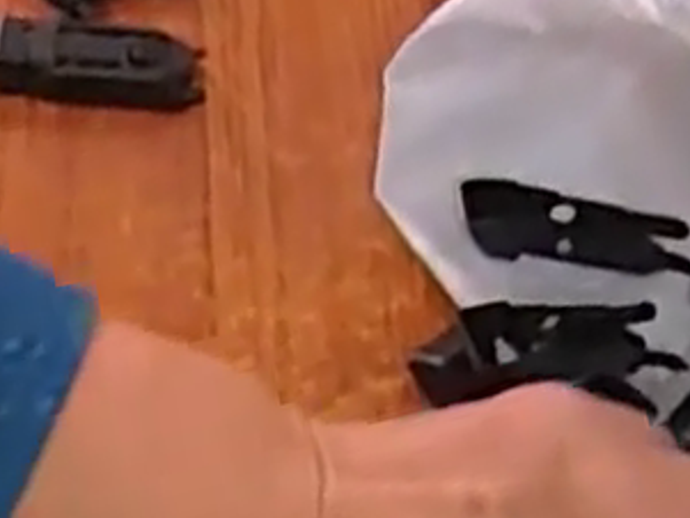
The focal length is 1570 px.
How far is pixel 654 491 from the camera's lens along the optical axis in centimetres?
30.4

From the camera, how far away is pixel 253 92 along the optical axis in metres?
0.46

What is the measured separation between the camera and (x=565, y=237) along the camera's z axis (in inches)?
16.85

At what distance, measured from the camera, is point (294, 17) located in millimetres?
470

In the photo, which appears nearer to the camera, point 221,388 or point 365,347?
point 221,388

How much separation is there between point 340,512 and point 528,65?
174mm

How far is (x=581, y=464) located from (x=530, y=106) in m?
0.15

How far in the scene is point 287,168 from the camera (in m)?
0.45

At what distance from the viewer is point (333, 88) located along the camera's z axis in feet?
1.51

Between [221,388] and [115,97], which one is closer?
[221,388]

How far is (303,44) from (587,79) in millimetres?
85

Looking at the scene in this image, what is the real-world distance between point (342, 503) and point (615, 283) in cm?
15.7

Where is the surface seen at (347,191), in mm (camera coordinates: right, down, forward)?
(1, -19, 437)

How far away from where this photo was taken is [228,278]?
1.371ft

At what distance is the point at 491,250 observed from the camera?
420 mm

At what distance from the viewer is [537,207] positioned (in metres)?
0.43

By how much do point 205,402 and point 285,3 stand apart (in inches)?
8.05

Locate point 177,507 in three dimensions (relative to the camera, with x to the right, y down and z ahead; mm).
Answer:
(-30, 45, 285)

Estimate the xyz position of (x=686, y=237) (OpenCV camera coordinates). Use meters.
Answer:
(0.094, -0.006, 0.440)

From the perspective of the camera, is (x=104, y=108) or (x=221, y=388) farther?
(x=104, y=108)

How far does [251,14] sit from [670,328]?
0.504 ft
